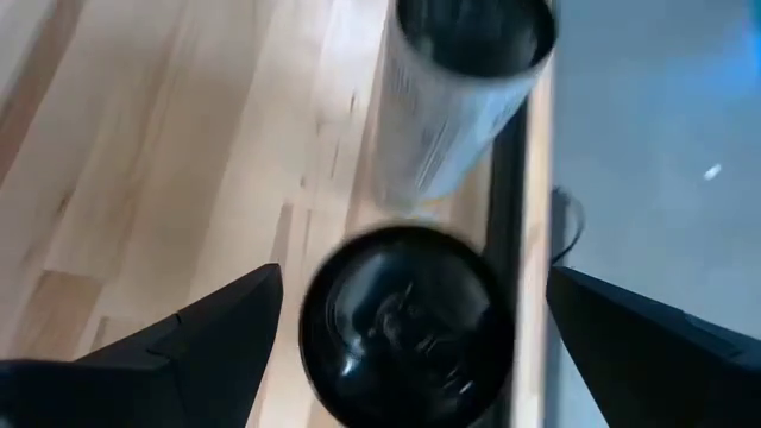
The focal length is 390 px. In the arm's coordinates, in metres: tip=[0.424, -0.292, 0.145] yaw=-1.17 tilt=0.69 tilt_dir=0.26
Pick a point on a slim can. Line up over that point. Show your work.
Slim can: at (434, 119)
Going straight down, the gripper lands at: (425, 279)
Offset right in the image ≈ 0.008 m
Offset up in the image ≈ 0.060 m
Image right, in the arm's axes = (cos(yaw), sin(yaw)) = (cos(-1.17), sin(-1.17)) = (0.390, -0.921)
Image up, in the arm's axes = (-sin(yaw), cos(yaw)) = (0.921, 0.390)
Move = offset right × image right + offset up × image up = 0.008 × (0.390, -0.921) + 0.060 × (0.921, 0.390) = (0.058, 0.016) m
Target = tip + move = (0.424, -0.292) + (0.058, 0.016) = (0.482, -0.276) m
Distance to move = √(0.058² + 0.016²) = 0.060 m
Lined up already (within 0.02 m)? 0.060 ≥ 0.02, so no
